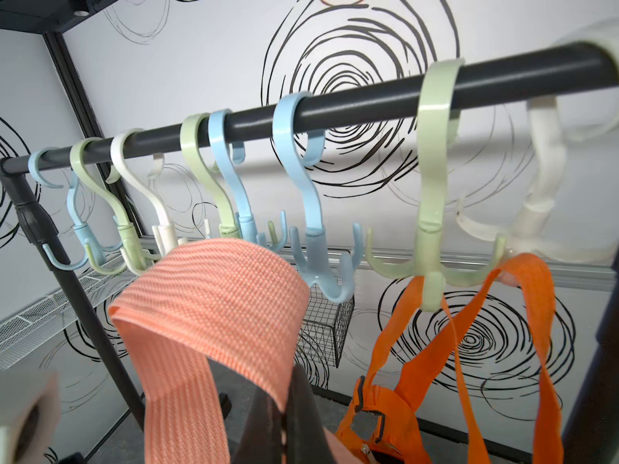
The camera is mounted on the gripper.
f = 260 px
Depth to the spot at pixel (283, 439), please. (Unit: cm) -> Depth: 6.8 cm.
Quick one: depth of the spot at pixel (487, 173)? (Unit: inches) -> I'd estimate 16.8 in.
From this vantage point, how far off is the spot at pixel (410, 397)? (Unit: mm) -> Around 280 mm.
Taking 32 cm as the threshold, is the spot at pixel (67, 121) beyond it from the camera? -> yes
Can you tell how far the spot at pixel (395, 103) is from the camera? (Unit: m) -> I'd say 0.134 m.
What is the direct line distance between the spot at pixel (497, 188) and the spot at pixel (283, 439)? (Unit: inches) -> 18.8 in
